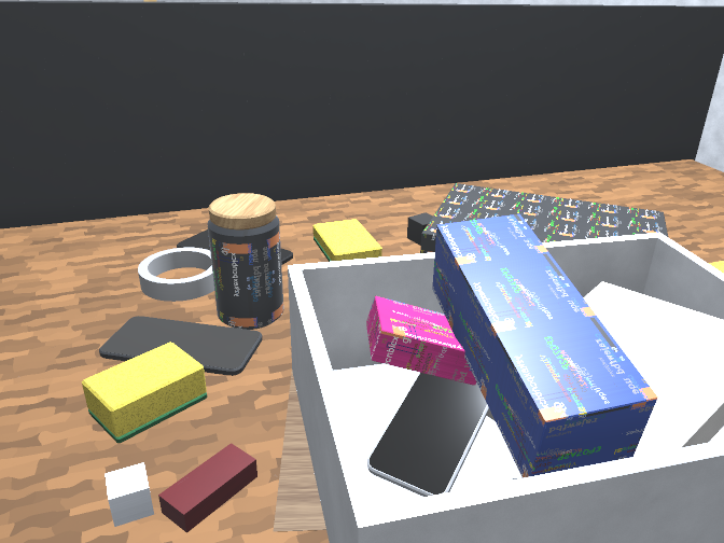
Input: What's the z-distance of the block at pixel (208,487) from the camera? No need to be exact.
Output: 19 inches
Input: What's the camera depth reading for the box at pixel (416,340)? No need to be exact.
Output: 20 inches
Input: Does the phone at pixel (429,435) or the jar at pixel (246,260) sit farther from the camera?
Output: The jar
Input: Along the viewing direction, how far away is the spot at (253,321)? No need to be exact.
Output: 27 inches
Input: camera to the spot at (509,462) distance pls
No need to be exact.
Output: 21 inches
